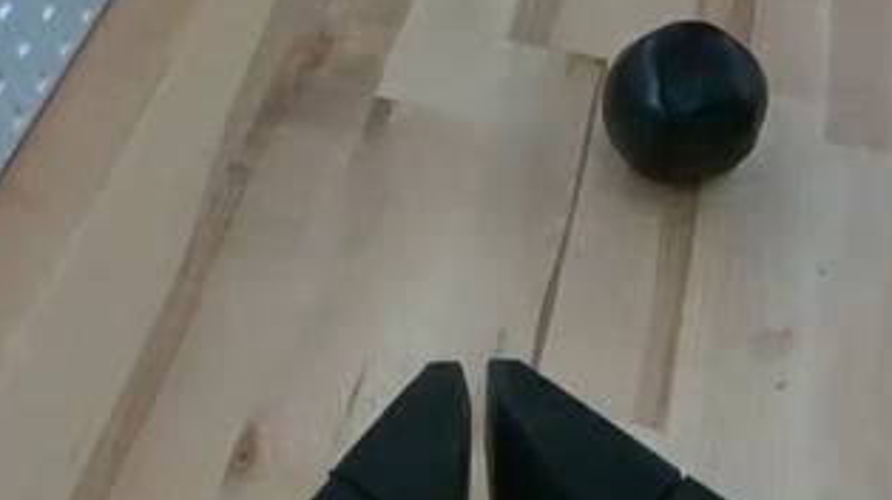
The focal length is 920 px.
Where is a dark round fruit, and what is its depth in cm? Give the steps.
Position in the image: (683, 83)
Opposite edges: (603, 103), (765, 103)
Apparent size = 765 - 603 = 162 px
Real size: about 5.5 cm
Distance from the camera = focal length * real size / apparent size = 920 * 5.5 / 162 = 31.2 cm
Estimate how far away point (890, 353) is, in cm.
30.5
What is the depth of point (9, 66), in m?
0.344
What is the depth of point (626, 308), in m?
0.317
